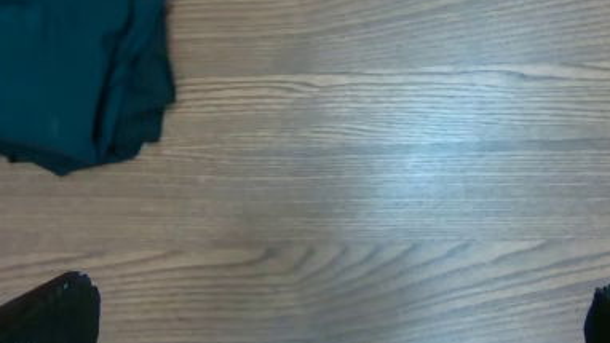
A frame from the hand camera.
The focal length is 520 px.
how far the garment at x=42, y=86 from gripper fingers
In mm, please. around 417 millimeters
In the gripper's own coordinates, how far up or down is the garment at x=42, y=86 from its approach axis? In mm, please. 91 millimeters down
